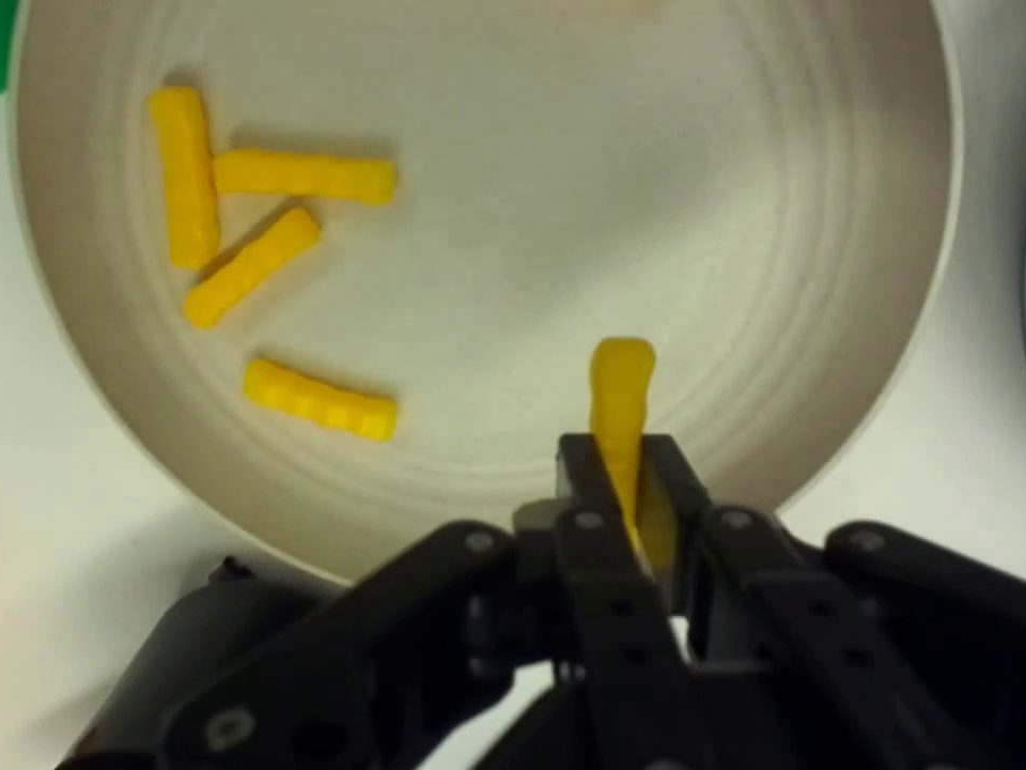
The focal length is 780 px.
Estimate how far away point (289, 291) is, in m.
0.257
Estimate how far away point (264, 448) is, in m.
0.279
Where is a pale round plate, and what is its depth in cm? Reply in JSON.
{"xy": [675, 156], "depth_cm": 22.5}
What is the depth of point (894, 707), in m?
0.079
